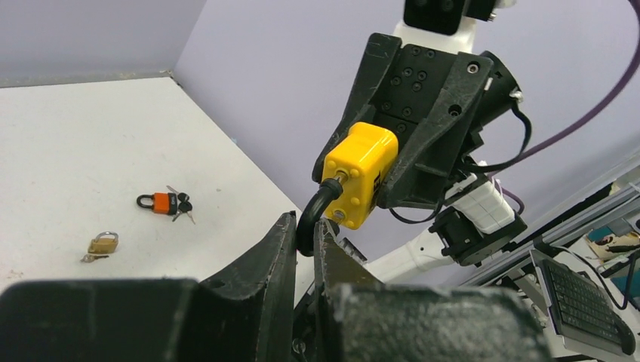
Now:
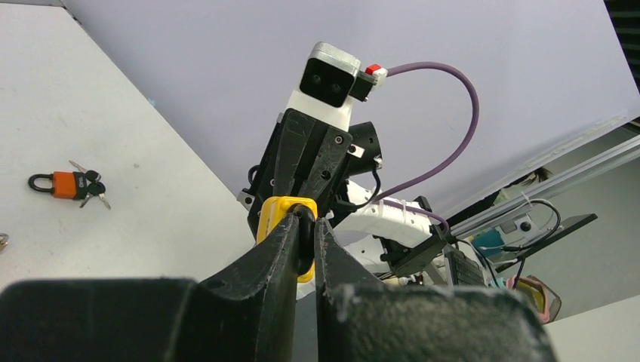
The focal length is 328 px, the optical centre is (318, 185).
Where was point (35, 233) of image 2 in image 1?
[138, 239]
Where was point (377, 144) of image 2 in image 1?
moved
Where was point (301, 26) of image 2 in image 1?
[351, 51]
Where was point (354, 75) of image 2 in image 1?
moved
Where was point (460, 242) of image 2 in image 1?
[556, 249]
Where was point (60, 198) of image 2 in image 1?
[158, 213]
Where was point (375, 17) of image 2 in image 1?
hidden
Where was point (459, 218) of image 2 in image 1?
[552, 224]
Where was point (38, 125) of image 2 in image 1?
[146, 160]
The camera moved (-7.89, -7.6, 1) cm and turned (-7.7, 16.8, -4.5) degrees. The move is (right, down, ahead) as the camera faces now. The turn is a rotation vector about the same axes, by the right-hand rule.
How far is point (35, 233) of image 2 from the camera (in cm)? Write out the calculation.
Match in image 1: (138, 239)
Lens distortion: small
Corrected for the turn = (138, 239) rotated by (7.7, -16.8, 4.5) degrees = (-16, 180)
Parallax in y = 180 - 233 = -53 px
Pixels from centre = 180 - 185 = -5 px
Depth = (focal length × move down - pixels from centre × move ahead) / parallax = (328 × (-7.6) - (-5) × 1) / (-53) = (-2492.8 - (-5)) / (-53) = -2487.8 / (-53) = 46.9 cm
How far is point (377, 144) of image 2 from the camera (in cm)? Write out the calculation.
Match in image 1: it moved, so can't triangulate
Estimated depth ≈ 36.1 cm
